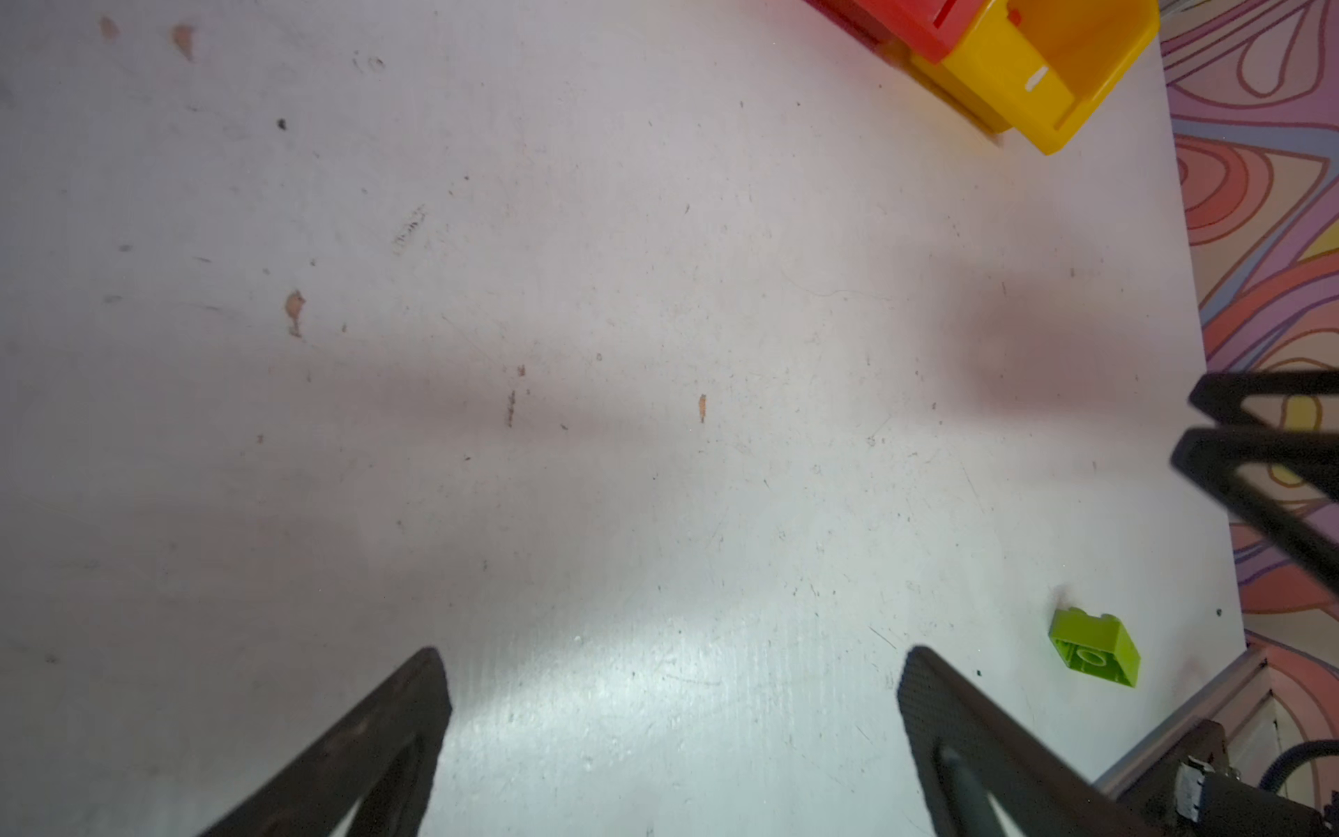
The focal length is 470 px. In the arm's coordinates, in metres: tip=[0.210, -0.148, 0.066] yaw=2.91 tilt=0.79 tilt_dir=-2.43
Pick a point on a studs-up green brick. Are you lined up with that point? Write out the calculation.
Studs-up green brick: at (1095, 643)
Where the gripper would land if it went straight down: (571, 615)
Error right in the image ≈ 0.299 m
Error up in the image ≈ -0.048 m
Image right, in the arm's axes = (cos(yaw), sin(yaw)) = (cos(2.91), sin(2.91)) = (-0.973, 0.230)
Image up, in the arm's axes = (-sin(yaw), cos(yaw)) = (-0.230, -0.973)
Move = error right * image right + error up * image up = 0.299 * (-0.973, 0.230) + (-0.048) * (-0.230, -0.973) = (-0.280, 0.115) m
Target = tip + move = (0.210, -0.148) + (-0.280, 0.115) = (-0.070, -0.033) m
Distance to move = sqrt((-0.280)^2 + 0.115^2) = 0.303 m
Lined up (within 0.02 m)? 0.303 >= 0.02, so no
